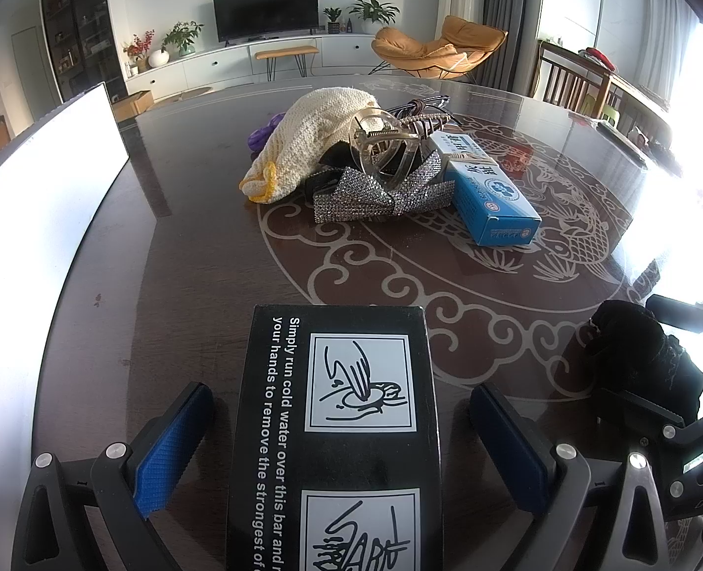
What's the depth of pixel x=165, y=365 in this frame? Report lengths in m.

0.126 metres

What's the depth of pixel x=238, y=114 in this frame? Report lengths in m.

0.332 metres

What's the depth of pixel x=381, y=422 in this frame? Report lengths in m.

0.085 metres

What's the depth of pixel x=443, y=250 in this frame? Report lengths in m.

0.179 metres

